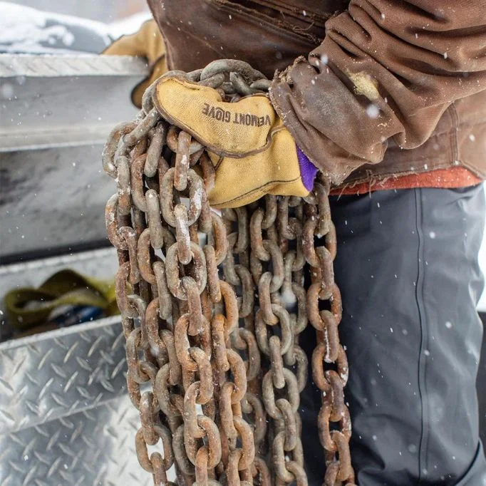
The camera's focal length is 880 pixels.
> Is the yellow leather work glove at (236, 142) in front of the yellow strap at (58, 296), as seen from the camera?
Yep.
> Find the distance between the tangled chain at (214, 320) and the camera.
80.5cm.
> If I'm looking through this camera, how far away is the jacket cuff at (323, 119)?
80.7cm.
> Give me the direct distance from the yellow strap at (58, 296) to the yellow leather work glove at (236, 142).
42.9cm.
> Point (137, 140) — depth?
80.2cm.
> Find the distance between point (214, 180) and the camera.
81.7cm.
